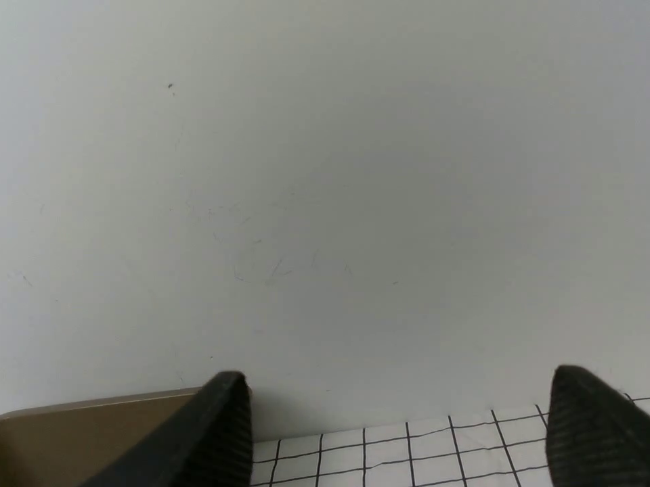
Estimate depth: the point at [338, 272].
63.3 centimeters
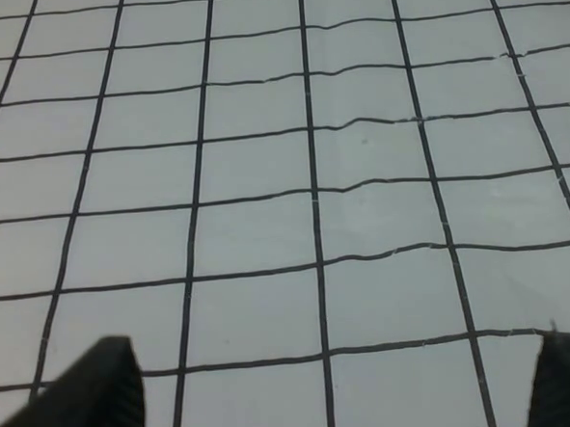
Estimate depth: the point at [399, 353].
28.1 centimeters
